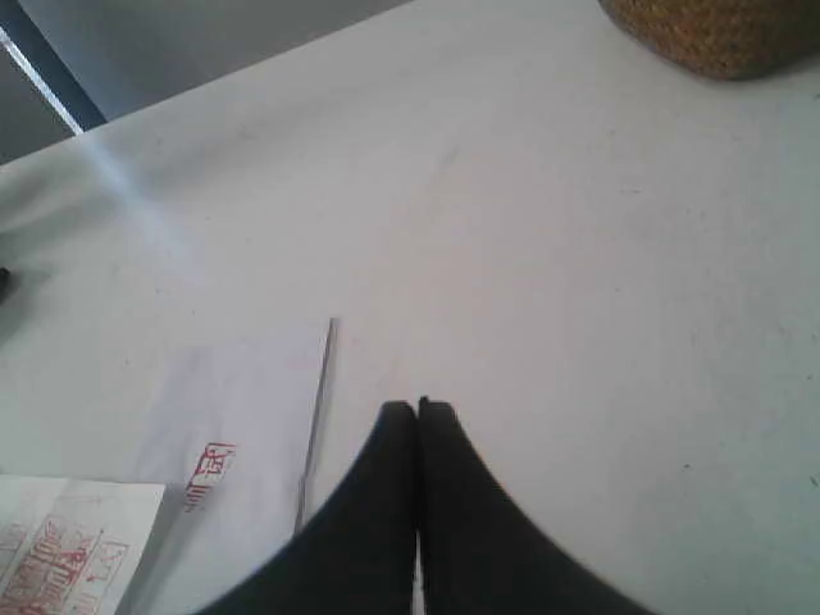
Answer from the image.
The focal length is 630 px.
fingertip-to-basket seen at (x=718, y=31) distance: 335 millimeters
